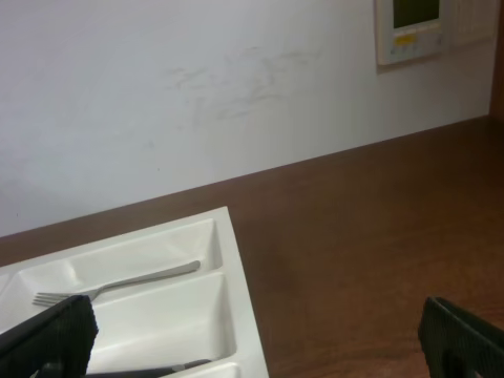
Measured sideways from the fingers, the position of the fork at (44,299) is 25 centimeters left.
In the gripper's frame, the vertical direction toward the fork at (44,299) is down.
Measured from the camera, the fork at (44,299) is 41 centimeters away.
